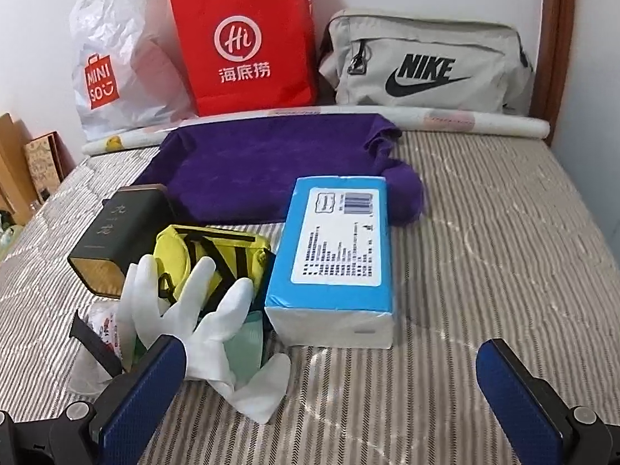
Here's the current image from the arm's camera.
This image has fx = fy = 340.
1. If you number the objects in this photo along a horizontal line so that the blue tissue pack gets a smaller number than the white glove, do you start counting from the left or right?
right
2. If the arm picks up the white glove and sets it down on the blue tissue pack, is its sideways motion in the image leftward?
no
